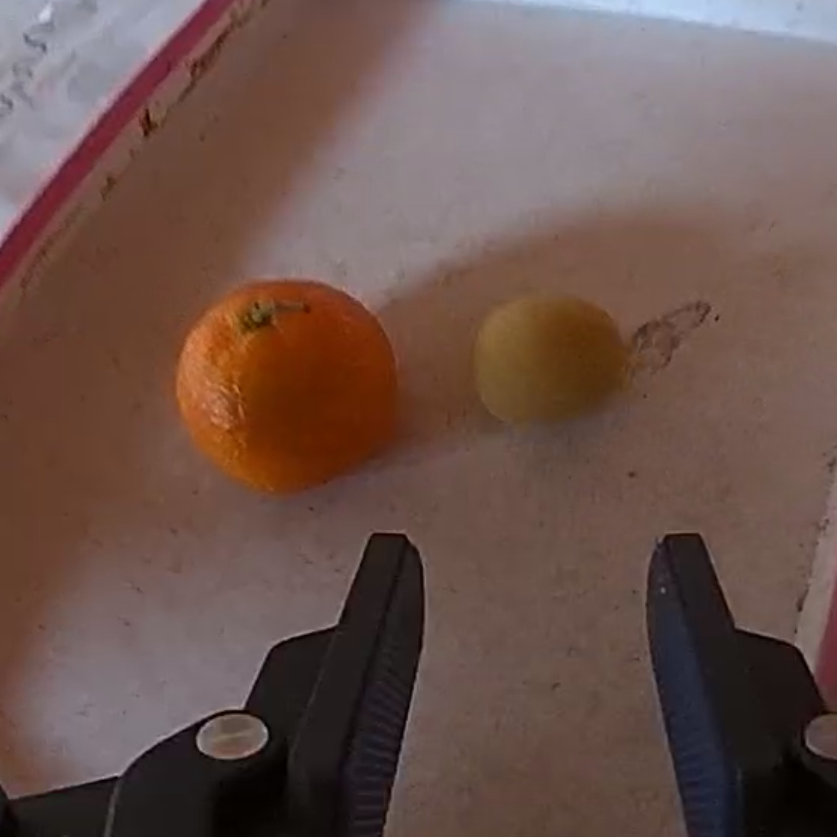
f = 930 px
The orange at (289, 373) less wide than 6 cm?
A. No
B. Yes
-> B
